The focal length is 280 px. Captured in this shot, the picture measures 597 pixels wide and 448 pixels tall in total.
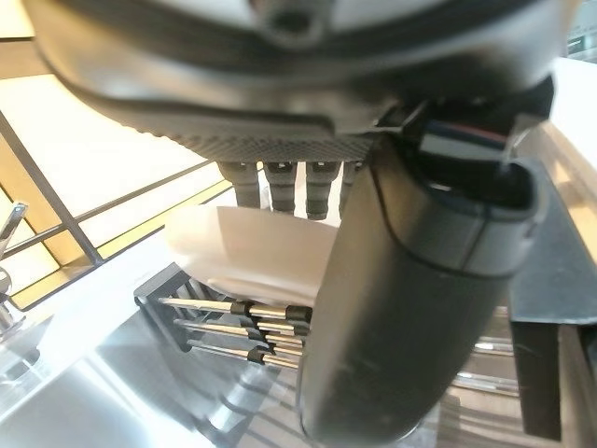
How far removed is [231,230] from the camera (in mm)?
127

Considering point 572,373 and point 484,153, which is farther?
point 572,373

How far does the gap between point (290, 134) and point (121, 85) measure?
0.03 metres

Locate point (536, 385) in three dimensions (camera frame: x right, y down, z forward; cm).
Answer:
(8.3, 5.5, 10.4)

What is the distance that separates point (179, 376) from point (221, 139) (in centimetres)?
36.1

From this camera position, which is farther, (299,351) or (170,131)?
(299,351)

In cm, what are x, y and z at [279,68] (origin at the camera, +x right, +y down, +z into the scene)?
(-0.6, -3.0, 5.1)

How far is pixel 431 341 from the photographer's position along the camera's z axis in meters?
0.06

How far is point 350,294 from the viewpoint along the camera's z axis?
67 mm

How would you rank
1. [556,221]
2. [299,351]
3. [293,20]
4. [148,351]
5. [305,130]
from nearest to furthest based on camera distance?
[293,20] < [305,130] < [556,221] < [299,351] < [148,351]

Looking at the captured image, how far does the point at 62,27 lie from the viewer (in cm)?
4.6

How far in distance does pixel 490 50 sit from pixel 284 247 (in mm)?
94

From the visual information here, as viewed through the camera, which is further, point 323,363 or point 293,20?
point 323,363

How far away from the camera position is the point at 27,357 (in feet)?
0.81

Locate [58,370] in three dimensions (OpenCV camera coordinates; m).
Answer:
(-0.233, 0.122, 0.259)

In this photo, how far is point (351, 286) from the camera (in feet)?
0.22

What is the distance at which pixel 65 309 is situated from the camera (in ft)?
0.90

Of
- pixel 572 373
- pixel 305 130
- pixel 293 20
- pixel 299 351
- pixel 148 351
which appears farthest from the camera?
pixel 148 351

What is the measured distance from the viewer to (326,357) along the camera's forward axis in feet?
0.26

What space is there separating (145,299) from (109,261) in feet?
0.19

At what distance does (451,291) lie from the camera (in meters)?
0.06

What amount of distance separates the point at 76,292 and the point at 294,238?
11.33 inches
